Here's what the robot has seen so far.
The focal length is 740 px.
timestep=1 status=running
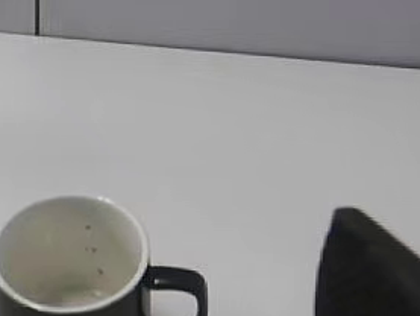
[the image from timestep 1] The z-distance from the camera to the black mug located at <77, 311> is 337 mm.
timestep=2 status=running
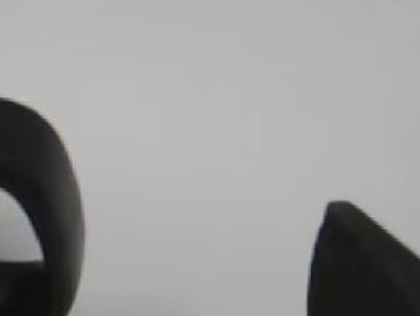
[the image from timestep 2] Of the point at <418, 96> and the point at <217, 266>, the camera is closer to the point at <217, 266>.
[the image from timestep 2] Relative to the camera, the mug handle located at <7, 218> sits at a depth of 174 mm.
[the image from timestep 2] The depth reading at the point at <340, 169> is 190 mm.
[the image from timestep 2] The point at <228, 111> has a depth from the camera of 200 mm.
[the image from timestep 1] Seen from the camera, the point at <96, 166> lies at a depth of 539 mm.
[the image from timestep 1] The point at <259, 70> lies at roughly 656 mm from the camera.
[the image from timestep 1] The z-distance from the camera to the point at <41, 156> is 538 mm.
